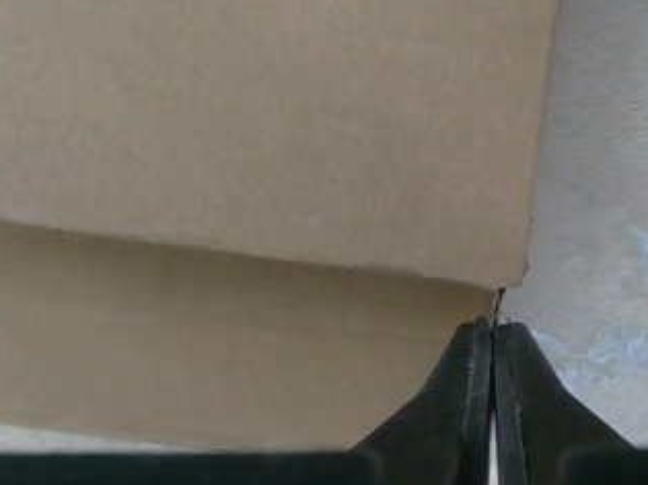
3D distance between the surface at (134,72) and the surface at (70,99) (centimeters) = 1.1
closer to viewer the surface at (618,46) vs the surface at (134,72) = surface at (134,72)
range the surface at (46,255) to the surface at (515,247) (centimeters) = 9.0
